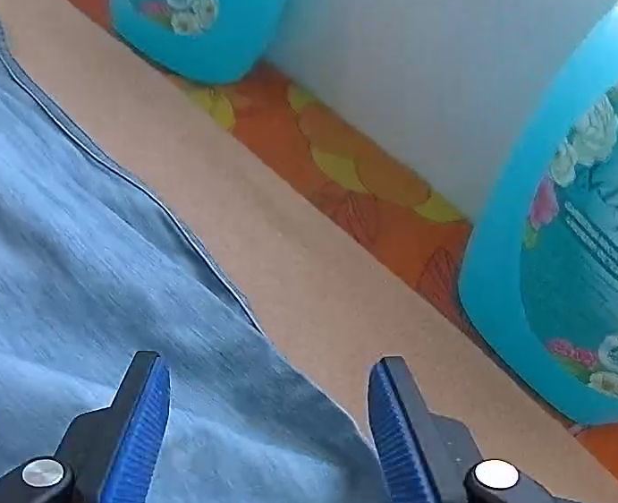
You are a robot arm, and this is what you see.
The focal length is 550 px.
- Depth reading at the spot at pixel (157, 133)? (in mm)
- 298 mm.
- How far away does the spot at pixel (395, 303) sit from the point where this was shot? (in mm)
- 270 mm.
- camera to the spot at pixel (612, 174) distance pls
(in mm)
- 200 mm.
